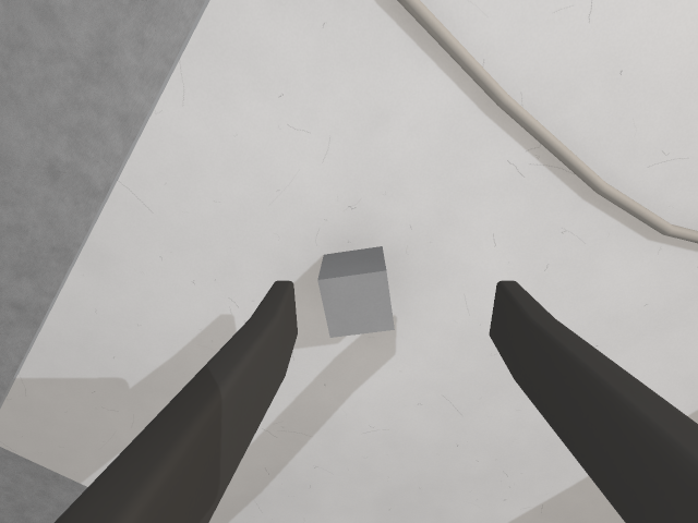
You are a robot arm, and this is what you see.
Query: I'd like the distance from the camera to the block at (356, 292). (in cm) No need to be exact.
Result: 14 cm.
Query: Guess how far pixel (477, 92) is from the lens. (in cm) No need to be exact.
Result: 13 cm.
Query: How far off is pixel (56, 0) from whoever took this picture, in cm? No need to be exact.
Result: 74 cm.
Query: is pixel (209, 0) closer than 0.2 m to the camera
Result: Yep.
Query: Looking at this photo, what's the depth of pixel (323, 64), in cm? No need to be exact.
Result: 13 cm.
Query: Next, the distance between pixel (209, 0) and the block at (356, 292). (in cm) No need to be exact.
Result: 11 cm.
